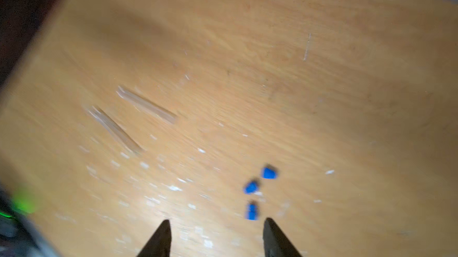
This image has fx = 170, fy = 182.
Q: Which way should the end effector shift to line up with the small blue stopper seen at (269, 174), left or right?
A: Right, that's it.
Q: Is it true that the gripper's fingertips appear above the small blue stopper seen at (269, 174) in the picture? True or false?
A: False.
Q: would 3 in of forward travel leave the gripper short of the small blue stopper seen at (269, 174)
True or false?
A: True.
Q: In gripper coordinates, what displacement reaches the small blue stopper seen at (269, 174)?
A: Shift 3.5 in to the right, 3.8 in down and 6.2 in forward.
